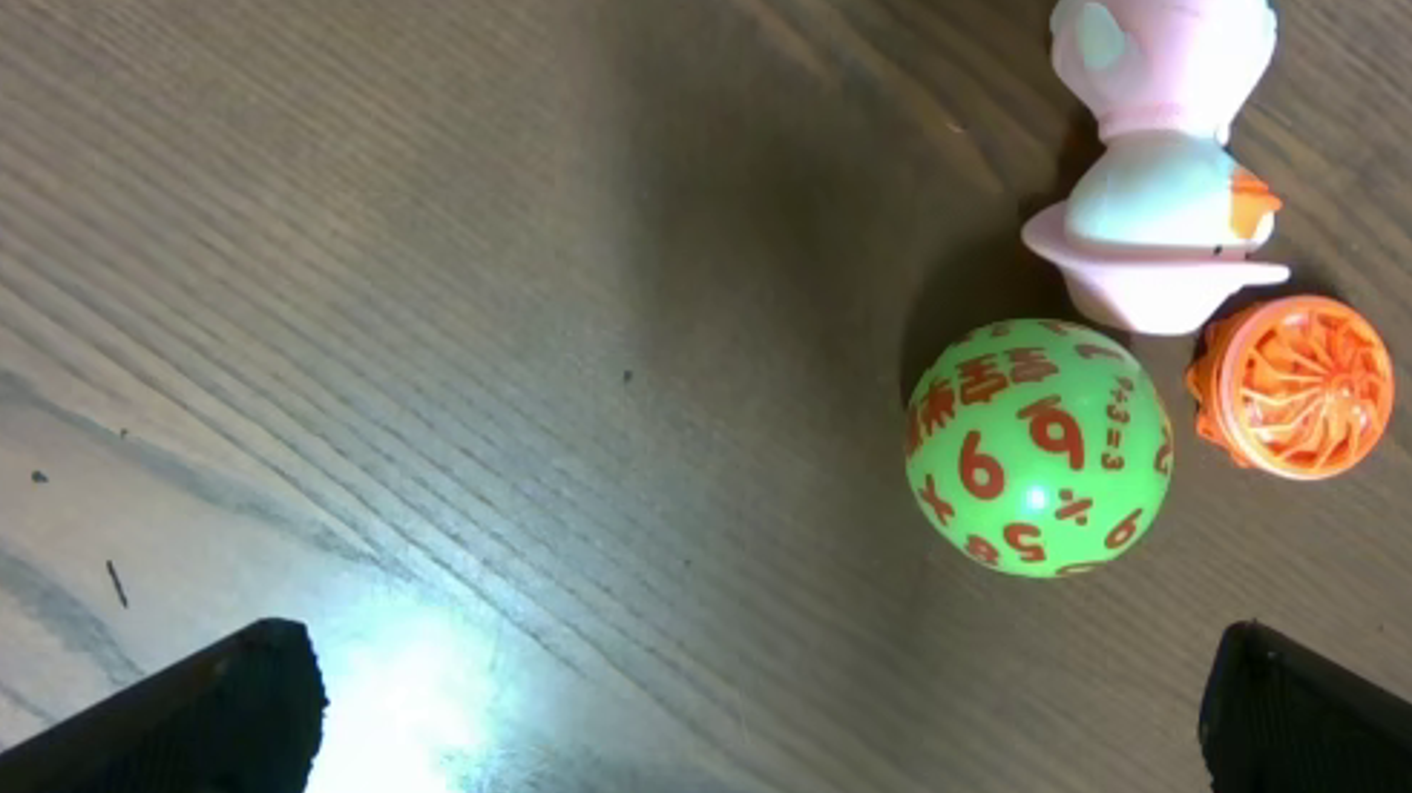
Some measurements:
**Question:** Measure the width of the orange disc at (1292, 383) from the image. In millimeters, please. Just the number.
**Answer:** 54

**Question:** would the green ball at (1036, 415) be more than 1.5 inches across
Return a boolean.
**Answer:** True

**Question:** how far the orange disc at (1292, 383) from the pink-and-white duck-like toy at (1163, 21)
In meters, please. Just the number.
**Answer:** 0.107

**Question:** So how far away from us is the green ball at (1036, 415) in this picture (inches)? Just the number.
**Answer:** 8.3

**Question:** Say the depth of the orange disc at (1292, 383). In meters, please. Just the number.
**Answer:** 0.260

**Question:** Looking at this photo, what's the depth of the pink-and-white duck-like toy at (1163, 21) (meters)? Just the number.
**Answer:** 0.235

